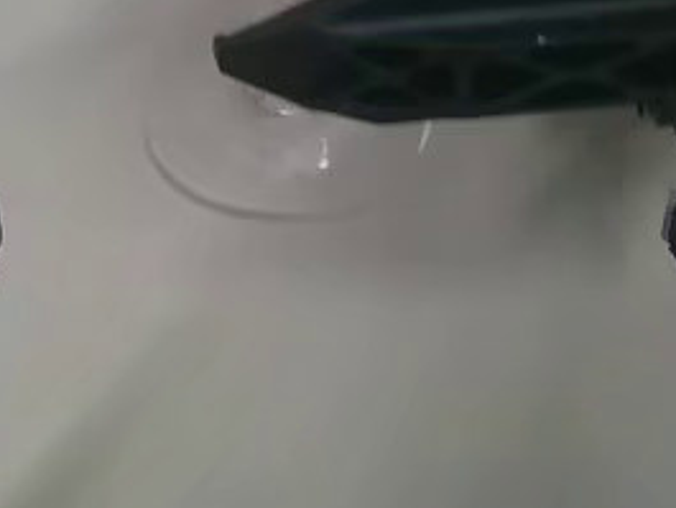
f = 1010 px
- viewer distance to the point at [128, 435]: 0.177 m
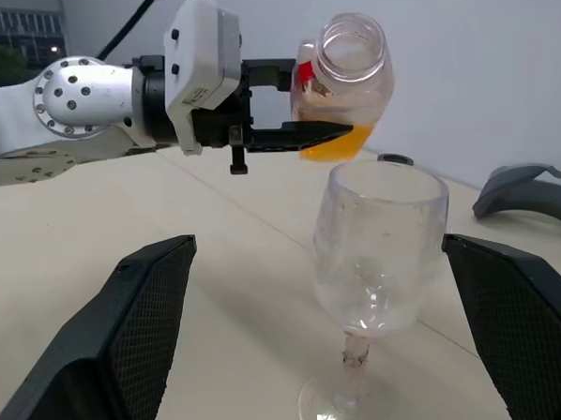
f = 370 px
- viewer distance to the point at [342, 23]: 0.208 m
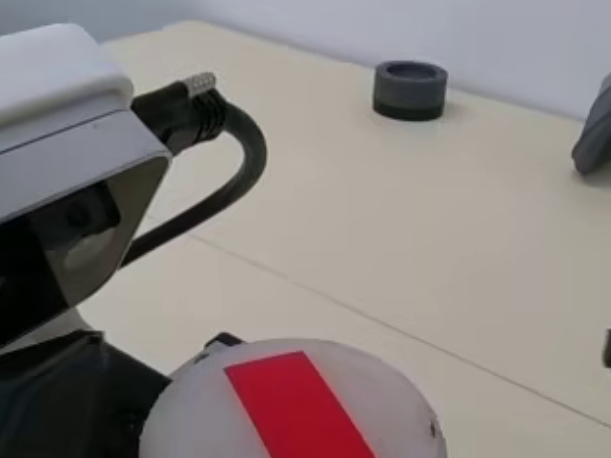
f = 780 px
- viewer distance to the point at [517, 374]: 0.373 m
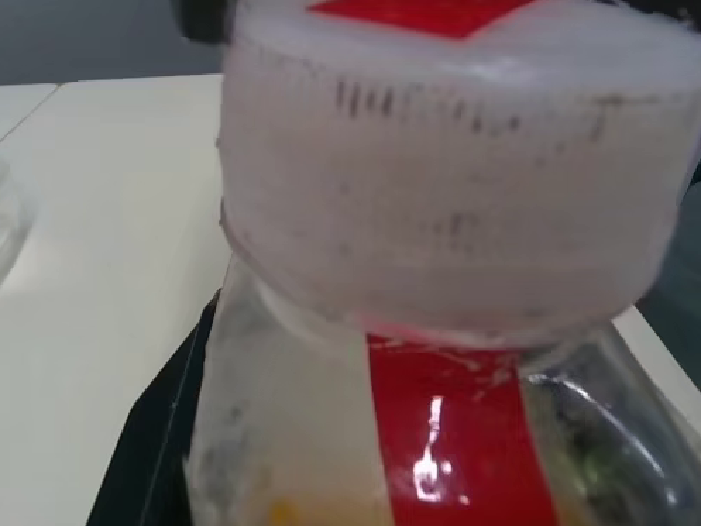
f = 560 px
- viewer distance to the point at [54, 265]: 0.292 m
